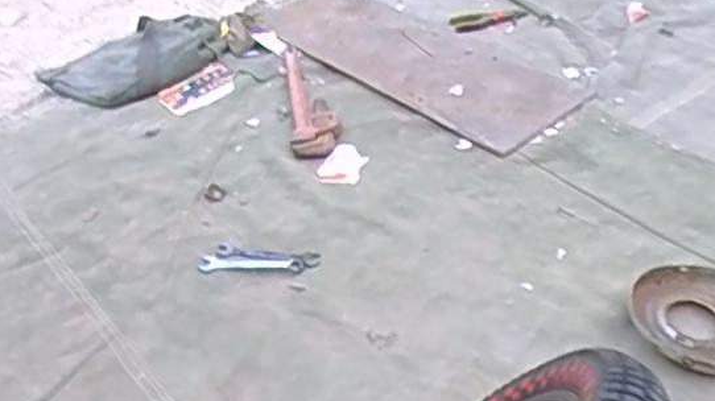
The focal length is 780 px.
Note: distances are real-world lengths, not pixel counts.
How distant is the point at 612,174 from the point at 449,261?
1.064ft

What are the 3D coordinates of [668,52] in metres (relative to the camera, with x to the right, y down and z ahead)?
(0.570, -0.272, 1.432)

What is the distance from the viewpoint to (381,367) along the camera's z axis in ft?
3.199

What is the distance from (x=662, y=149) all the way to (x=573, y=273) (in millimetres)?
314

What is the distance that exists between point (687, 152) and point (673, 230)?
17.5cm

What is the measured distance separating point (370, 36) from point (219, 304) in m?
0.691

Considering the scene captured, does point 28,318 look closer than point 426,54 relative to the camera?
Yes

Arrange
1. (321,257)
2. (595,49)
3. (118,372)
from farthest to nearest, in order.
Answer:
(595,49), (321,257), (118,372)

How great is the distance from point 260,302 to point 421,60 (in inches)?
24.77

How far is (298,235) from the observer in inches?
45.27

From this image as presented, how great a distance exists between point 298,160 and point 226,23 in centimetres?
40.2

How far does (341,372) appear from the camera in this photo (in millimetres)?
976

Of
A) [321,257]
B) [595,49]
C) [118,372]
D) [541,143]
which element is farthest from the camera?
[595,49]

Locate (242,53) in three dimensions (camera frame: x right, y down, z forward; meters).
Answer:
(-0.217, -0.277, 1.466)

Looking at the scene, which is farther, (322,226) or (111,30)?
(111,30)

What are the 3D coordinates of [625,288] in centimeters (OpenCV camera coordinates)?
(36.0, 11.8, 104.5)

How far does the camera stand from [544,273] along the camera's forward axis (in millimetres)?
1067

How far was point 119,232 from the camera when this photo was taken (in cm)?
118.8

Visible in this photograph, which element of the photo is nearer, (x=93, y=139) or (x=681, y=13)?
(x=93, y=139)

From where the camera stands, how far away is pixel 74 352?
1.047 metres

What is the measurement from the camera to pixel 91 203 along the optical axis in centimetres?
121.1

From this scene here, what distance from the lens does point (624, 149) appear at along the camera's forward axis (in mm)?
1247

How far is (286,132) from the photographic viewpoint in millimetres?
1316
